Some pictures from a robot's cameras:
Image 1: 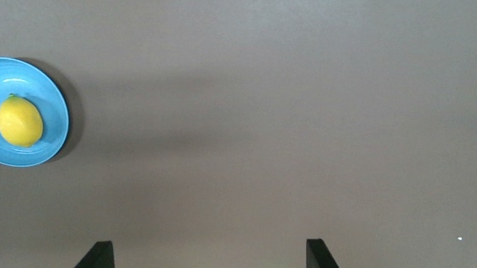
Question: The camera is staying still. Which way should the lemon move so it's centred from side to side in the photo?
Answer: right

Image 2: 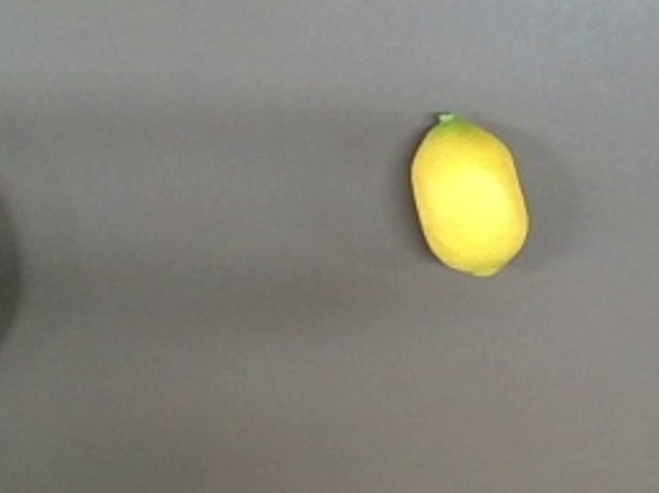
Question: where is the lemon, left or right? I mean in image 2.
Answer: right

